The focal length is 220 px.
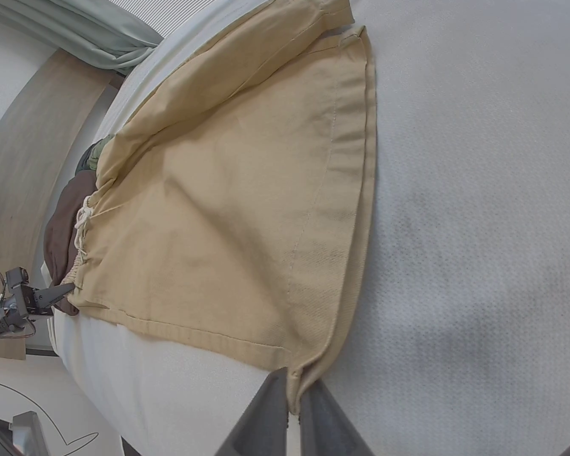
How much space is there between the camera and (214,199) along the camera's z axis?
0.15m

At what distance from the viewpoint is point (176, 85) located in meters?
0.18

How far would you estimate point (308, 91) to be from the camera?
0.15m

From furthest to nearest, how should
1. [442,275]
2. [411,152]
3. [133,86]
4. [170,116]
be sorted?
1. [133,86]
2. [170,116]
3. [411,152]
4. [442,275]

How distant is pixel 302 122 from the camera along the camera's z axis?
139mm

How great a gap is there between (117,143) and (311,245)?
0.28m

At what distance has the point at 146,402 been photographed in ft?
0.47

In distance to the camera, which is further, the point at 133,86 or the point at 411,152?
the point at 133,86

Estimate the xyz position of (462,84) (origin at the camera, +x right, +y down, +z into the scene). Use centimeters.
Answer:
(10.0, -8.6, 9.4)

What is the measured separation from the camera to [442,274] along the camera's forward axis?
0.08m

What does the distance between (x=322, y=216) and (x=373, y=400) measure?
87mm

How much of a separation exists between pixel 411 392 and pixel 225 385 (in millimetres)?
103

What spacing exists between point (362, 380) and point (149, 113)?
28.9 centimetres

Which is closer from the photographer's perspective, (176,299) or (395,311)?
(395,311)

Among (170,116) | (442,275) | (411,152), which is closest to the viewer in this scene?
(442,275)

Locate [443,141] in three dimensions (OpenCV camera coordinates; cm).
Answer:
(7.8, -4.5, 9.3)

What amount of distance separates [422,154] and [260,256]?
0.10 metres

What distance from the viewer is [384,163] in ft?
0.35

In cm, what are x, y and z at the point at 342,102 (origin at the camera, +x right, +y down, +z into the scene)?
(3.5, -8.0, 12.9)

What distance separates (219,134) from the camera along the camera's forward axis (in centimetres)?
18.1

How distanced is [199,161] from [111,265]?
165 millimetres

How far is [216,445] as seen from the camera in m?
0.10

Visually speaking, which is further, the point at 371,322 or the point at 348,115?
the point at 348,115
